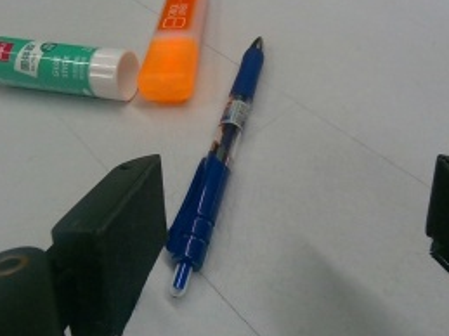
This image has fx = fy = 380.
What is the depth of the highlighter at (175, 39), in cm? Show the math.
Physical size: about 2.6 cm
Edges: (152, 36), (200, 44)
Size in the image = sqrt((200 - 152)^2 + (44 - 36)^2) = 49 px
Distance = focal length * physical size / size in the image = 380 * 2.6 / 49 = 20.2 cm
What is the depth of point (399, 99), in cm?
19.5
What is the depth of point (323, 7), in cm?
25.2
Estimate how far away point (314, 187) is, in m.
0.162
